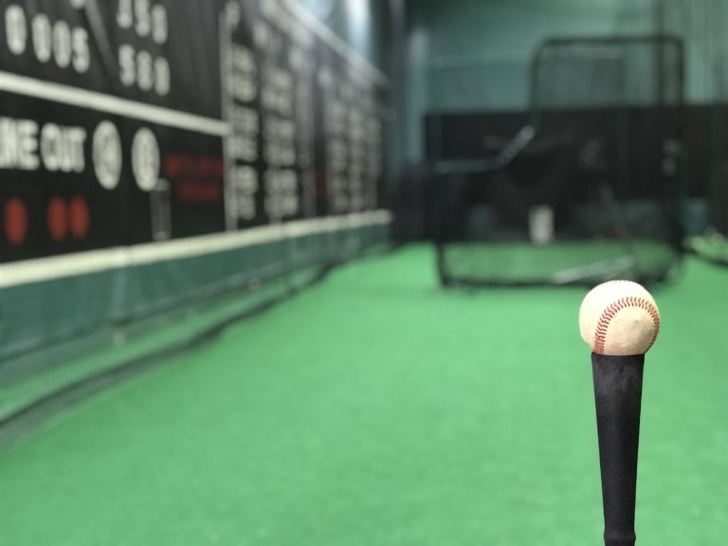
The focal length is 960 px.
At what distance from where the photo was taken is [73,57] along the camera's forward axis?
3693 mm

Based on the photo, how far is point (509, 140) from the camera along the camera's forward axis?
38.5 ft

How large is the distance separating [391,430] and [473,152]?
9485 mm

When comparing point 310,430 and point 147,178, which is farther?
point 147,178

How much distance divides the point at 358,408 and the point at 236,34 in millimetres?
3516

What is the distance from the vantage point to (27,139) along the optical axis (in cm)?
336

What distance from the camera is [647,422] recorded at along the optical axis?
2623 mm

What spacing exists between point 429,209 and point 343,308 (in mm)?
7082

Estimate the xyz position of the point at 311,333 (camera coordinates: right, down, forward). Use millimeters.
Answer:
(-242, 276, 4418)

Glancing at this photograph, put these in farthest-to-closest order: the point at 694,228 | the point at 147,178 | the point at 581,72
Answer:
1. the point at 694,228
2. the point at 581,72
3. the point at 147,178

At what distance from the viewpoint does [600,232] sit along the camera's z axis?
8352 millimetres

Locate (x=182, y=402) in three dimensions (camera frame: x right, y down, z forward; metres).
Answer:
(-0.56, 0.40, 2.99)

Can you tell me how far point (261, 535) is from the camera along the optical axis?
5.88 feet

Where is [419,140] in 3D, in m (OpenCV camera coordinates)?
(0.74, -1.77, 12.91)

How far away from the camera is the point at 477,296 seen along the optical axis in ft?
19.2

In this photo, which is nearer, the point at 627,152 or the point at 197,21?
the point at 197,21

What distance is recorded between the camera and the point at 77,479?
220cm

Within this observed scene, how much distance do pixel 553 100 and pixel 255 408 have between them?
19.1ft

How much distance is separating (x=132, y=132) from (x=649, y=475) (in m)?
2.91

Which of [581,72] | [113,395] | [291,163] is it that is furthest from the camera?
[581,72]

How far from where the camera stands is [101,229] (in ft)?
13.0

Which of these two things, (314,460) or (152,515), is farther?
(314,460)

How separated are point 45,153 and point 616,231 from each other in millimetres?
5735
